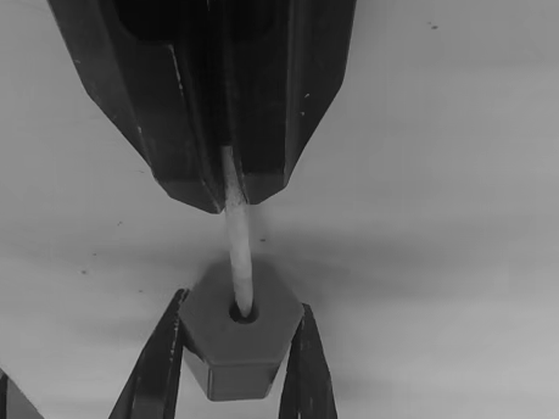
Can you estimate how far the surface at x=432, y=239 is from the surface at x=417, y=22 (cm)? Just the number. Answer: 5.3
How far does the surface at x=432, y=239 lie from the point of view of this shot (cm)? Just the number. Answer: 11.8
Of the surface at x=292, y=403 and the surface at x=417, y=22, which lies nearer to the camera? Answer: surface at x=417, y=22
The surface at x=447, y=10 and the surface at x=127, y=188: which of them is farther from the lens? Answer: surface at x=127, y=188
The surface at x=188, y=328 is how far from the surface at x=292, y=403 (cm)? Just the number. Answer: 3.1
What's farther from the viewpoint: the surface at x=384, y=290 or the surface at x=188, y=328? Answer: surface at x=384, y=290
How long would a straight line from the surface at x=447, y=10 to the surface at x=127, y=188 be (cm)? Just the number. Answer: 7.5
